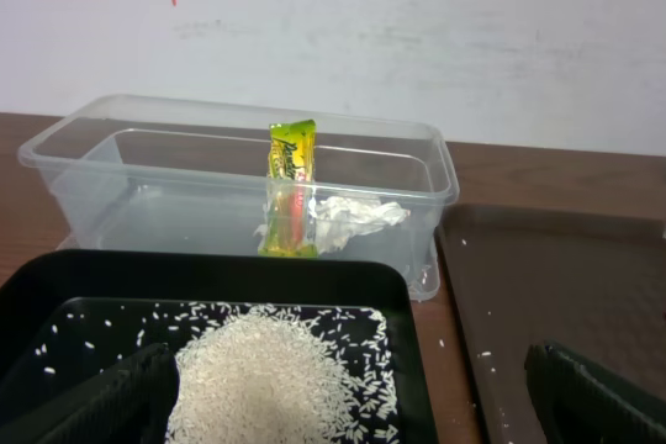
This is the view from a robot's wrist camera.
How far does the hand need to go straight ahead to be even with the shallow black rectangular tray at (70, 278)?
Approx. 17.6 cm

How far does the shallow black rectangular tray at (70, 278) sit to either side of the jaws?
Left by 20.8 cm

